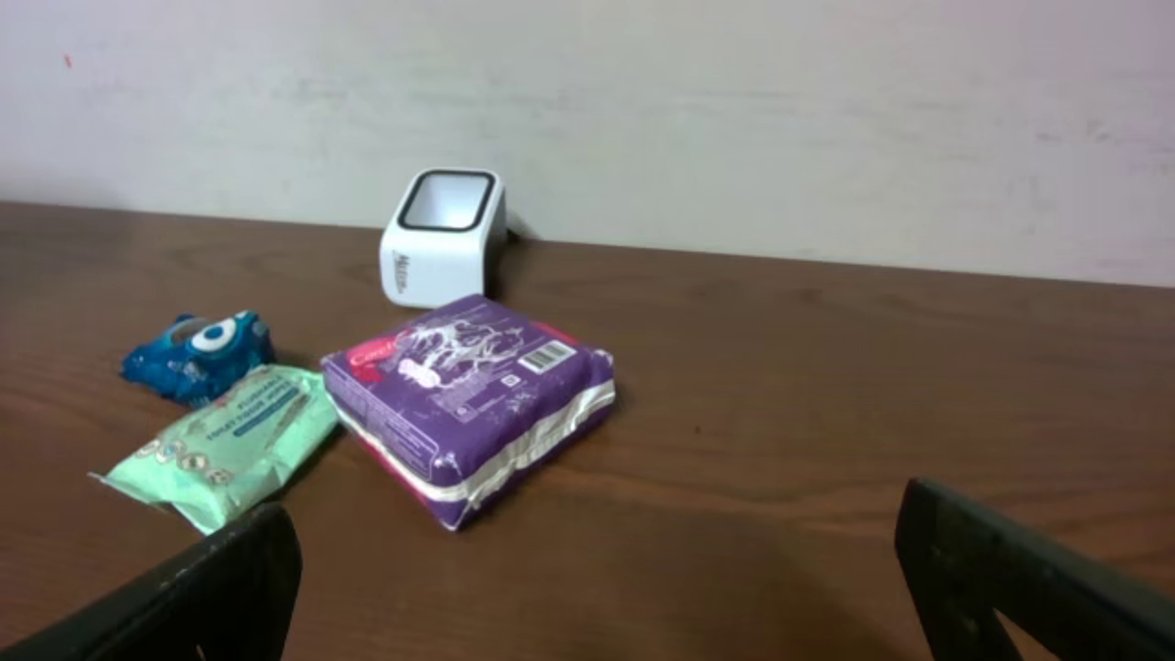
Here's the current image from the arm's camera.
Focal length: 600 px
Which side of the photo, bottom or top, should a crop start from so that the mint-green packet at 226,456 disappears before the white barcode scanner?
bottom
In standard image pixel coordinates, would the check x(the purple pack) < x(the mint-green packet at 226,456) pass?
no
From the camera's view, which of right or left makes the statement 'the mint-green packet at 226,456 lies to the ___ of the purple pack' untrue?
right
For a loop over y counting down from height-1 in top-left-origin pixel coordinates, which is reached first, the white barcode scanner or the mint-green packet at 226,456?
the mint-green packet
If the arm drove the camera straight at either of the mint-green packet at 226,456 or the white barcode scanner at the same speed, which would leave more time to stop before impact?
the white barcode scanner
